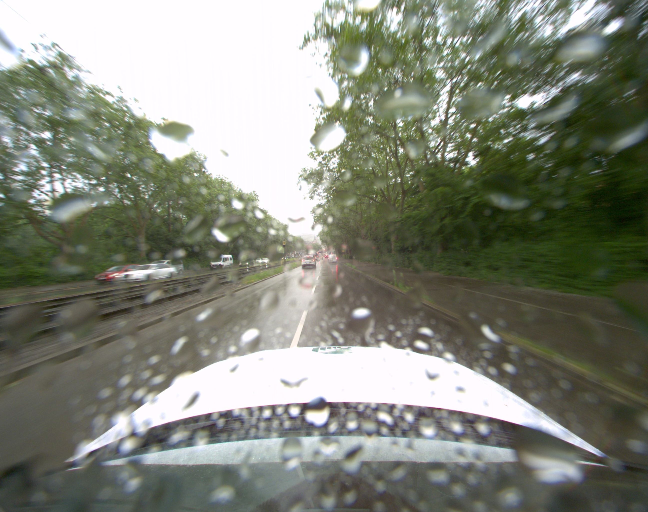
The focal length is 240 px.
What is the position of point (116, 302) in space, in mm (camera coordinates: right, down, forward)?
(-7378, 1637, 8449)

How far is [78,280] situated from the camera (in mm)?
22391

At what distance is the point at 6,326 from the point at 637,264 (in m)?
14.9

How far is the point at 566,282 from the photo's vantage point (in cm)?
764

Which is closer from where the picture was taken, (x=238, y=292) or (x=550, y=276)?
(x=550, y=276)

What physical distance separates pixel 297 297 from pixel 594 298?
8.51 m

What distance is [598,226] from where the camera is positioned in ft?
24.4

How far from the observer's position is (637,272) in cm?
595

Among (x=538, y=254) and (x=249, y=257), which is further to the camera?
(x=249, y=257)

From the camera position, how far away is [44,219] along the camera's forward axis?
27146 mm

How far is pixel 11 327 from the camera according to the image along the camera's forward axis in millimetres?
5582

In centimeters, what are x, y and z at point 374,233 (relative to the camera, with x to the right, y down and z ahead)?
(677, -313, 3596)

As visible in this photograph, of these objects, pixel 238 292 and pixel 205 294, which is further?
pixel 238 292

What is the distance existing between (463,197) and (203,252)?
46.6m

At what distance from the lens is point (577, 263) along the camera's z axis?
7.20 meters

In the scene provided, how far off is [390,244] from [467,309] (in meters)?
23.8

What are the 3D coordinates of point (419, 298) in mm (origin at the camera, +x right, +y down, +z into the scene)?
(2944, 1421, 7871)

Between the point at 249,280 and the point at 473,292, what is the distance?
1129 cm

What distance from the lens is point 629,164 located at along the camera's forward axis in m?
5.84

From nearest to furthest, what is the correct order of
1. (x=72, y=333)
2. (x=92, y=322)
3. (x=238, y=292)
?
(x=72, y=333), (x=92, y=322), (x=238, y=292)

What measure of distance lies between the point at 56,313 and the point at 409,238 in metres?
19.9

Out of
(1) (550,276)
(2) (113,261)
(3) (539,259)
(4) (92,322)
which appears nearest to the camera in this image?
(4) (92,322)

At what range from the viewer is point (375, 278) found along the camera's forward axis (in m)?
15.1
